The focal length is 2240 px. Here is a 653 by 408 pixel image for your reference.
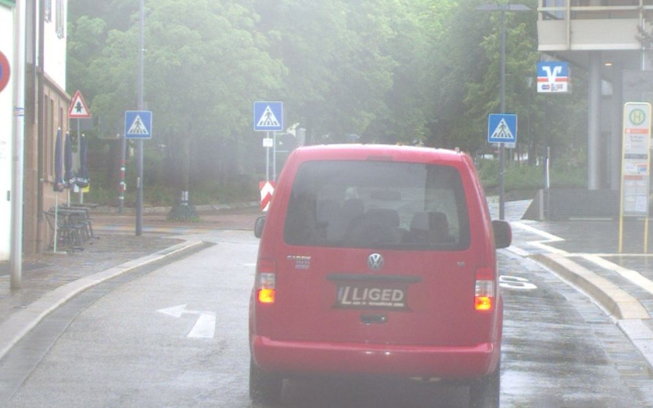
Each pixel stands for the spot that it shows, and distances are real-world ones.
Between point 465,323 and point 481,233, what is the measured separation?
0.59 meters

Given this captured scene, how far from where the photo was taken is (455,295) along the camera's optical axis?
14.4m

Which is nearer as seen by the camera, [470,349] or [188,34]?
[470,349]

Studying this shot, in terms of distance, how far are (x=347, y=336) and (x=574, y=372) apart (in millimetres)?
1494

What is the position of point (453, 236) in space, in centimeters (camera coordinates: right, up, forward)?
(83, -21, 1451)

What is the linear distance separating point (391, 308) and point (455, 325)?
423 millimetres

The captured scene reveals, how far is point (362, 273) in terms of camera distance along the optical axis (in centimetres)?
1437

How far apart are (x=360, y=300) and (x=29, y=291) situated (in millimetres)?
13197

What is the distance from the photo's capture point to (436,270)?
14385 mm

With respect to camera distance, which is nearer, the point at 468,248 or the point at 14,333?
the point at 468,248

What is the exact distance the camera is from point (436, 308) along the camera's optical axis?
14390mm

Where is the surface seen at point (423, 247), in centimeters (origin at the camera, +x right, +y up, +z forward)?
(62, -28, 1448)

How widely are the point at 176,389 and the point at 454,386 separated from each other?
2.64m

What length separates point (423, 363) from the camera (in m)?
14.3

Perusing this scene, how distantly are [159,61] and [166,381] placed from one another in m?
43.0

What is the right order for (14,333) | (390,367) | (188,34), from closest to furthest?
(390,367), (14,333), (188,34)

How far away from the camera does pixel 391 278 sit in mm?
14394

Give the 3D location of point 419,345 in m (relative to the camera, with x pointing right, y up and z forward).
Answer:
(0.60, -0.90, 14.42)

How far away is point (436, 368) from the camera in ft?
46.8

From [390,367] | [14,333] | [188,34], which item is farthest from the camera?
[188,34]

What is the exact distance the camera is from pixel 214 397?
14.9 m

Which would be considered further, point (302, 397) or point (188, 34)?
point (188, 34)

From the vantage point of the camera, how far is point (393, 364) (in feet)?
46.9
